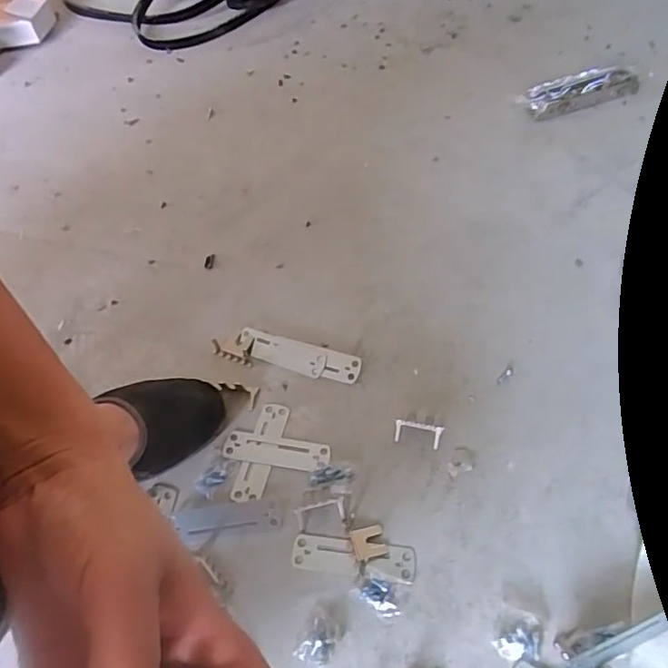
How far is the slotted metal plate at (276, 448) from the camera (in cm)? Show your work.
Edges: (224, 443), (330, 460)
Actual span: about 9.5 cm
Apparent span = sqrt((330 - 224)^2 + (460 - 443)^2) = 107 px
Focal length: about 550 px
Depth = focal length * actual span / apparent span = 550 * 9.5 / 107 = 48.8 cm
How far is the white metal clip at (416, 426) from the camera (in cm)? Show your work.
Edges: (394, 430), (440, 438)
Actual span: about 4.1 cm
Apparent span = sqrt((440 - 394)^2 + (438 - 430)^2) = 47 px
Depth = focal length * actual span / apparent span = 550 * 4.1 / 47 = 48.0 cm
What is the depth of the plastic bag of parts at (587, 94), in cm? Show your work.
Edges: (525, 106), (637, 75)
Actual span: about 15.9 cm
Apparent span = sqrt((637 - 525)^2 + (106 - 75)^2) = 116 px
Depth = focal length * actual span / apparent span = 550 * 15.9 / 116 = 75.4 cm
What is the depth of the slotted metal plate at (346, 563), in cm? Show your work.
Edges: (292, 549), (416, 567)
Actual span: about 9.8 cm
Apparent span = sqrt((416 - 292)^2 + (567 - 549)^2) = 125 px
Depth = focal length * actual span / apparent span = 550 * 9.8 / 125 = 43.1 cm
